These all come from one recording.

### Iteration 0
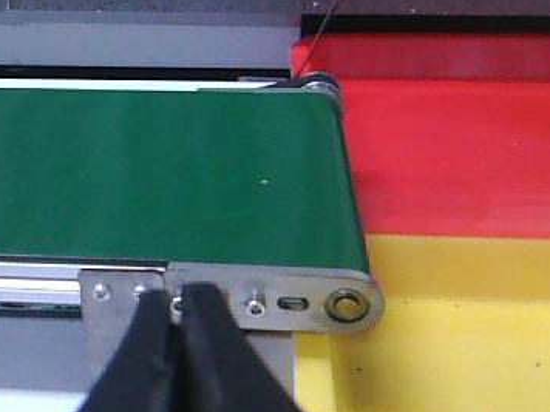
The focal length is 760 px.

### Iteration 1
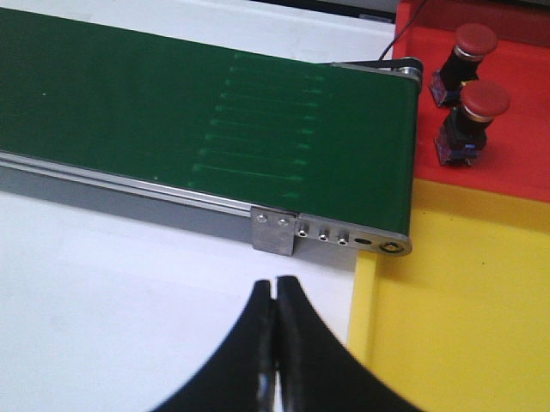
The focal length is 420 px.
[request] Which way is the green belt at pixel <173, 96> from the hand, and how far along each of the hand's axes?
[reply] 8.6 cm left / 2.6 cm up / 25.6 cm forward
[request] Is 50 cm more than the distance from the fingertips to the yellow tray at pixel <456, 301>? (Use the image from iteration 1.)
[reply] Yes
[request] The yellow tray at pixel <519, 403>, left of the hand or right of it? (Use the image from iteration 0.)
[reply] Right
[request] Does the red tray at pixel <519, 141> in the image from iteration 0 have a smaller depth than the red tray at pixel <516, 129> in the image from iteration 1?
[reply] No
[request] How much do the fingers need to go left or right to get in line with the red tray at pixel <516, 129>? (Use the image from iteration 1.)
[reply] 23.7 cm right
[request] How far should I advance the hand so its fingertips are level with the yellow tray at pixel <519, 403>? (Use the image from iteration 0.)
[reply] 15.6 cm
